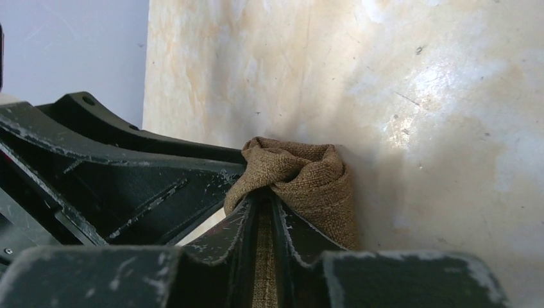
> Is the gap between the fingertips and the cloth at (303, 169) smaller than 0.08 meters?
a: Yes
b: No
a
